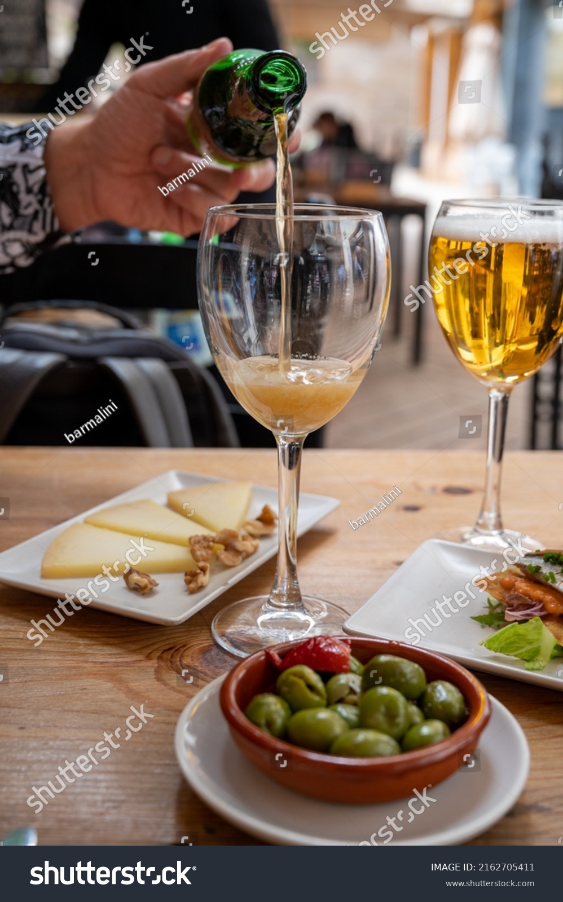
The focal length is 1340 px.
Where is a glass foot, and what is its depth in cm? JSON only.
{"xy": [272, 624], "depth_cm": 63.5}
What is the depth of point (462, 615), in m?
0.635
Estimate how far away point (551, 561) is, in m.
0.617
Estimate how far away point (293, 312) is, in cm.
60.0
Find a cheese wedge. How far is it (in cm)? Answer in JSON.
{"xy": [106, 552], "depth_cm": 68.7}
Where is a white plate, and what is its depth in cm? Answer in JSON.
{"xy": [346, 820], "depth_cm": 49.0}
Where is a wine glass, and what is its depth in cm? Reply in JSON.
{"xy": [295, 377], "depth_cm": 60.9}
